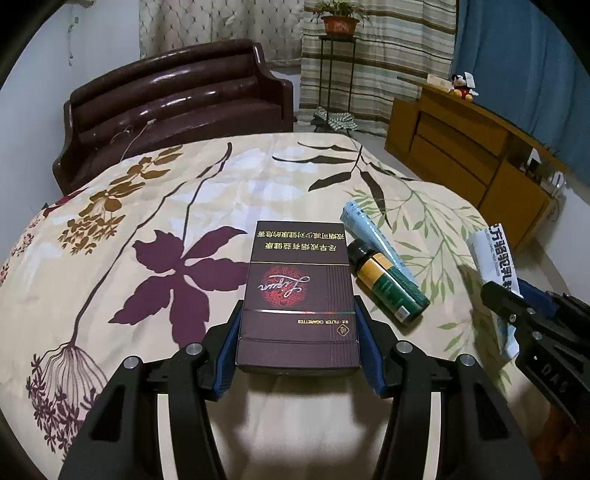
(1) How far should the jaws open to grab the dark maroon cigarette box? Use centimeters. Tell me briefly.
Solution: Probably around 5.3 cm.
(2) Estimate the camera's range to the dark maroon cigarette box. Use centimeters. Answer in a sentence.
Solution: That's 9.8 cm.
